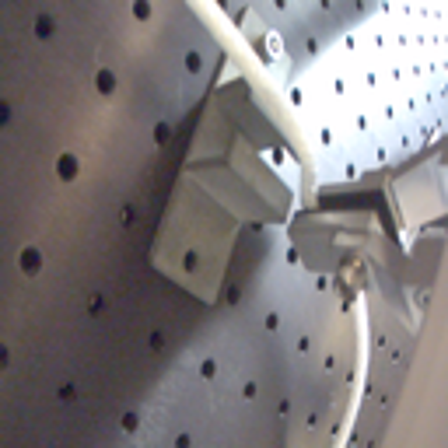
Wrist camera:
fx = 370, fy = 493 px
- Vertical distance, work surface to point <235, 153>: 1 in
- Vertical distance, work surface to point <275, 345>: 0 in
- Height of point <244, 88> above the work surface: 1 in
